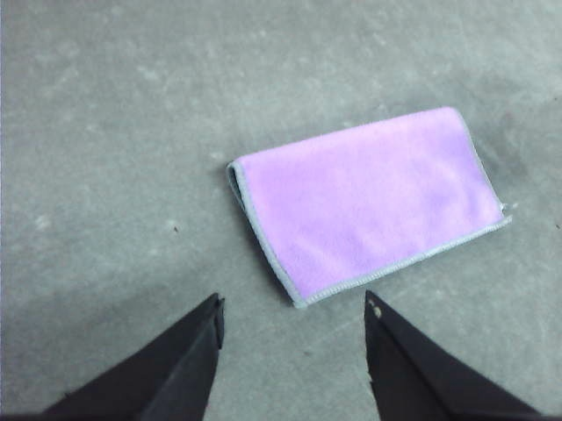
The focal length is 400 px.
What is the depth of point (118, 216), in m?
0.274
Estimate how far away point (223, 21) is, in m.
0.385
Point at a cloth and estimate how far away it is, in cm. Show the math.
Pixel: (346, 206)
Edge pixels: (340, 131), (397, 268)
Size in pixels = sqrt((397 - 340)^2 + (268 - 131)^2) = 148 px
Real size ≈ 12.6 cm
Distance from the camera = focal length * real size / size in pixels = 400 * 12.6 / 148 = 34.1 cm
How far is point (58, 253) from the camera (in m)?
0.253
